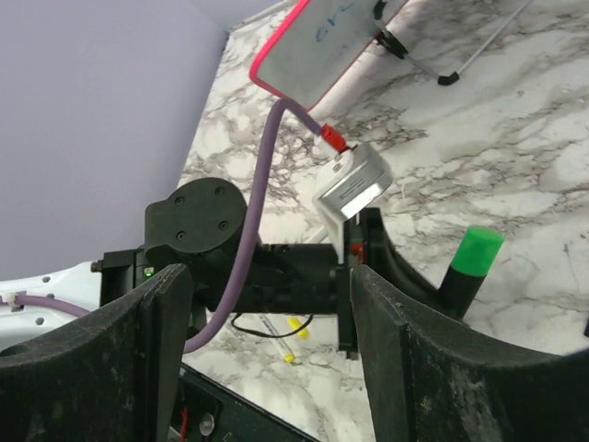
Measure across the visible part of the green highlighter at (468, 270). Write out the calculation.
True size ~ 2.5 cm
Edges: (451, 262), (483, 278)
Size in pixels = sqrt((483 - 451)**2 + (278 - 262)**2) = 36 px
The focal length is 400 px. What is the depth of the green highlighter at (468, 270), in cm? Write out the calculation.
Depth = focal length * true size / size in pixels = 400 * 2.5 / 36 = 27.8 cm
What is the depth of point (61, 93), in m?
0.744
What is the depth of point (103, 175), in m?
0.808
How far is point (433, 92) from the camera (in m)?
0.500
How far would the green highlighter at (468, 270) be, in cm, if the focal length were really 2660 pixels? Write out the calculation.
Depth = focal length * true size / size in pixels = 2660 * 2.5 / 36 = 184.7 cm
